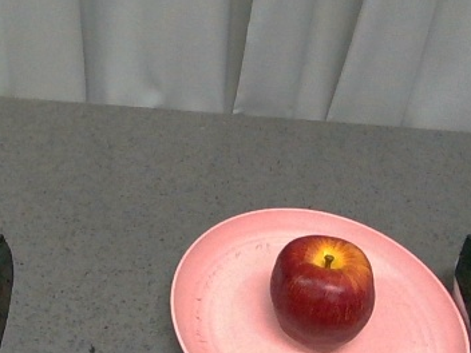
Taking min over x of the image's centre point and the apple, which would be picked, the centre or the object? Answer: the centre
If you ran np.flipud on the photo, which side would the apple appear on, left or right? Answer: right
